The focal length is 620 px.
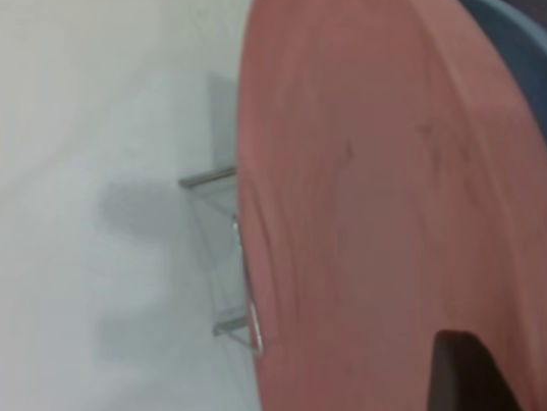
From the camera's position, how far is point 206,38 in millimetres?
360

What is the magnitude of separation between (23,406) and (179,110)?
0.601 feet

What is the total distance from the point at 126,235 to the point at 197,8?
0.135 meters

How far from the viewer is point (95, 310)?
1.129 ft

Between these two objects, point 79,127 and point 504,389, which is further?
point 79,127

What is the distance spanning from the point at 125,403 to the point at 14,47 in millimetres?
203

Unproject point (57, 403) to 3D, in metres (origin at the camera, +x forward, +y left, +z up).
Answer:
(0.339, 0.118, -0.109)

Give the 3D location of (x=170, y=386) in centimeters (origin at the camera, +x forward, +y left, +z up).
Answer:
(35.7, 6.0, -10.5)

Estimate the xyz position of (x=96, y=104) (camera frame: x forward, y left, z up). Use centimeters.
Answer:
(34.3, 9.7, 5.5)

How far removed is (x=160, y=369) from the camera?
0.355m

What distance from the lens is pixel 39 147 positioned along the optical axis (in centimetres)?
33.5

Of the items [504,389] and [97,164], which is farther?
[97,164]

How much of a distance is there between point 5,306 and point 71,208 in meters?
0.062

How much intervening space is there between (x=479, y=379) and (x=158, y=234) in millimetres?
271

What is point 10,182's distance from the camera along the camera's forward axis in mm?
331

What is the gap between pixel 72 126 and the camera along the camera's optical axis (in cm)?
33.9

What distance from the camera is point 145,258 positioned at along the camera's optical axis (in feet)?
1.154

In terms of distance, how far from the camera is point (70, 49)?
339mm

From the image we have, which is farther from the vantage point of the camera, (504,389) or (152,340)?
(152,340)

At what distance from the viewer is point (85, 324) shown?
13.49 inches
